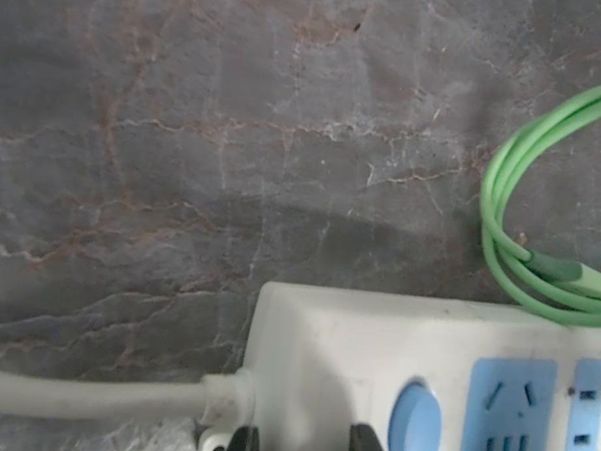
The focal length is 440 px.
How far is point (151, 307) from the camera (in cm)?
10.8
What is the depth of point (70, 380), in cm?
10.1
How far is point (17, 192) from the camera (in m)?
0.096
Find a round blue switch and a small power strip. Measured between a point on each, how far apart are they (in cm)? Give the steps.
Round blue switch: pixel (416, 411), depth: about 10.3 cm
Small power strip: pixel (485, 389), depth: about 11.7 cm
Gap in the image plane: about 2.2 cm
Depth gap = 11.7 - 10.3 = 1.4 cm
Distance = sqrt(gap in the image plane^2 + depth gap^2) = sqrt(2.2^2 + 1.4^2) = 2.6 cm
